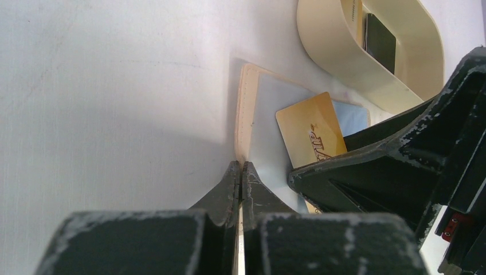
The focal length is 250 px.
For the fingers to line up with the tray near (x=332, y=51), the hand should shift 6.7 centimetres right.
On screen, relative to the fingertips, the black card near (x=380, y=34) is higher.
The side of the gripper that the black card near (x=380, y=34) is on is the right.
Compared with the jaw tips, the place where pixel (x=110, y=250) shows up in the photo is lower.
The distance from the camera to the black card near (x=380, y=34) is 25.9 centimetres.
